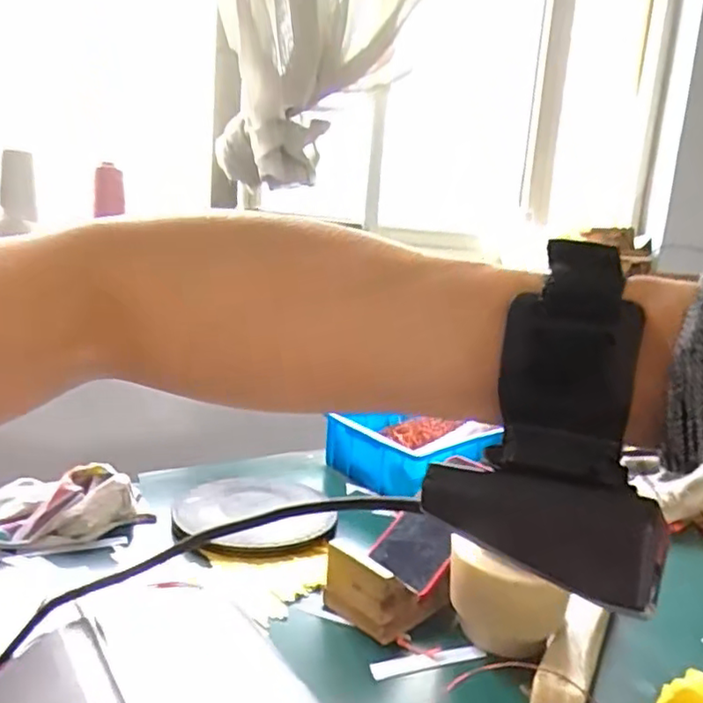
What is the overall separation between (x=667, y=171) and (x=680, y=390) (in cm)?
214.4

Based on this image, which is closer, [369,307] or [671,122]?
[369,307]

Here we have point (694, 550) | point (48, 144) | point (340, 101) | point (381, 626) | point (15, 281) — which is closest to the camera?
point (15, 281)

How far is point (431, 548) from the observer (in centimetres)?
63.2

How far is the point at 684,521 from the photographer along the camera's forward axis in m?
0.832

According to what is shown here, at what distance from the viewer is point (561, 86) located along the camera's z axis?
1.875m

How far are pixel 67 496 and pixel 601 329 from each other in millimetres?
640

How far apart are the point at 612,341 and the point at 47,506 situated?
65.3 centimetres

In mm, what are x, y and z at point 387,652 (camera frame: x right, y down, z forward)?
(31, 265, 553)

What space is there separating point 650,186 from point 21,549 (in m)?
2.073

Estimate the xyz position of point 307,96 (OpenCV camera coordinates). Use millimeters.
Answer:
(-88, -515, 1267)

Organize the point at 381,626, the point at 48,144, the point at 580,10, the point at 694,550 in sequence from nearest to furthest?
the point at 381,626, the point at 694,550, the point at 48,144, the point at 580,10

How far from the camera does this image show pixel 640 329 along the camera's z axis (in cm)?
17.3

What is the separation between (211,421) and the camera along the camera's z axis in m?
1.100

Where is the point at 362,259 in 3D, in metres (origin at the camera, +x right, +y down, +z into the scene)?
(0.004, -0.030, 0.203)

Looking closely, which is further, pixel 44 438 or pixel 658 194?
pixel 658 194

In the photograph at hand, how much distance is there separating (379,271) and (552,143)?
6.725 ft

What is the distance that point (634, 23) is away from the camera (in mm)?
1973

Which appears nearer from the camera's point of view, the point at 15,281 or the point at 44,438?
the point at 15,281

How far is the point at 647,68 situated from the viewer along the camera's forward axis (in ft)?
6.543

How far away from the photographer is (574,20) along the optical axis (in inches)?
74.32

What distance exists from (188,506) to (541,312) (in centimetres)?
65.2

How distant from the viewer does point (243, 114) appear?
111.2cm
